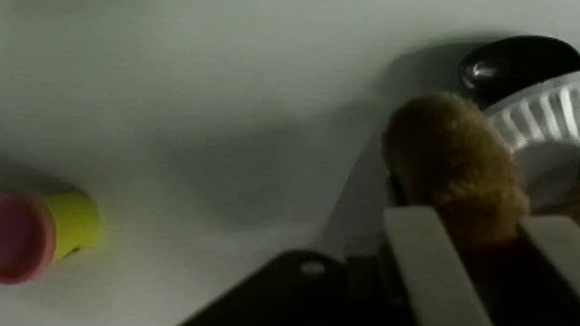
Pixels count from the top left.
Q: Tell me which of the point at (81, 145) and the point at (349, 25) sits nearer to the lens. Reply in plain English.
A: The nearer one is the point at (349, 25).
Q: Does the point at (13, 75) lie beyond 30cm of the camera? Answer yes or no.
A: yes
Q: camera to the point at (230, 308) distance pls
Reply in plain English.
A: The point at (230, 308) sits about 10.7cm away.
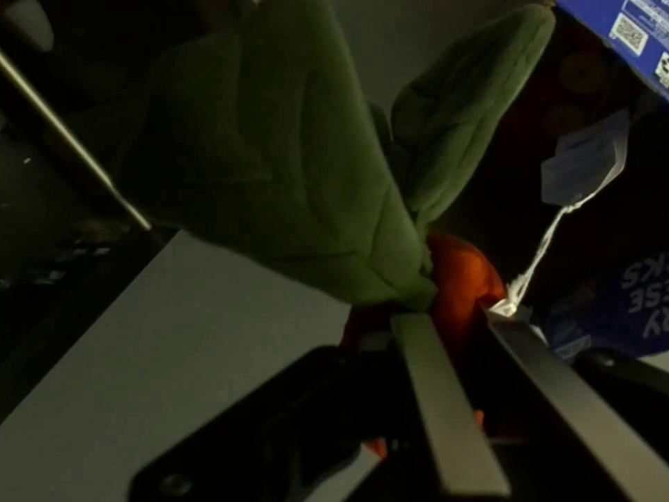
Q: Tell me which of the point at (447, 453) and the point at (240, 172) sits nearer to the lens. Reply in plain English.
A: The nearer one is the point at (447, 453).
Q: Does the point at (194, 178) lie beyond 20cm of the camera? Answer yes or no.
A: no
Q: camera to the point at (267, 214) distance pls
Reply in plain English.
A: The point at (267, 214) sits about 11.8cm away.
